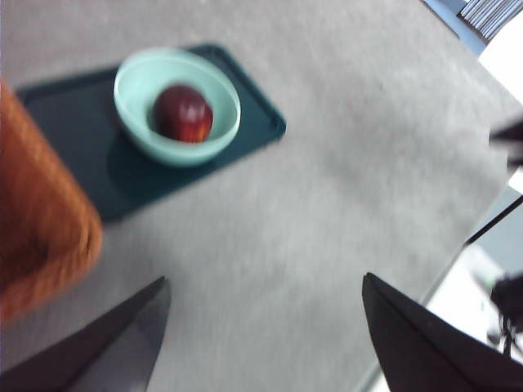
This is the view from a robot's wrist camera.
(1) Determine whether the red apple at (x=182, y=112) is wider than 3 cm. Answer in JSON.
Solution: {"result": true}
